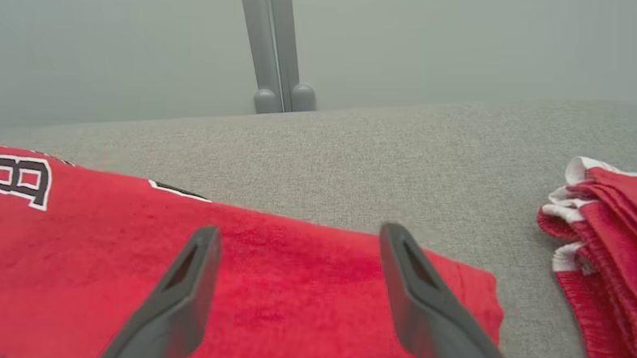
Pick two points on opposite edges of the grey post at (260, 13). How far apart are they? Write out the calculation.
True size ~ 7.0 cm
Opposite edges: (244, 16), (292, 9)
Apparent size = sqrt((292 - 244)**2 + (16 - 9)**2) = 49 px
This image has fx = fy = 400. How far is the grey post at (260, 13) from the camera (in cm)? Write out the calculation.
Distance from the camera = focal length * true size / apparent size = 400 * 7.0 / 49 = 57.1 cm
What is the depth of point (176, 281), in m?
0.090
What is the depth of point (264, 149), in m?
0.329
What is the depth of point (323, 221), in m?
0.259
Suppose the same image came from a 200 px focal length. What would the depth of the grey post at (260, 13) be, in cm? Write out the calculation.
Distance from the camera = focal length * true size / apparent size = 200 * 7.0 / 49 = 28.6 cm
